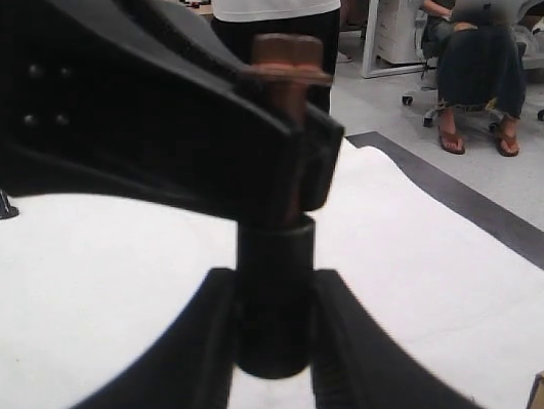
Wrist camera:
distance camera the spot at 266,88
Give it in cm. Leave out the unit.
10.4

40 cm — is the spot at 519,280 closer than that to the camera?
no

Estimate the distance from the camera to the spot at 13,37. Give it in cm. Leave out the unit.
11.5

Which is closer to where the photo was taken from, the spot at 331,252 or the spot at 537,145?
spot at 331,252

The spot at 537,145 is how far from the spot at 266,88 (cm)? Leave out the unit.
280.1

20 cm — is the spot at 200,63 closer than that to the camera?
yes

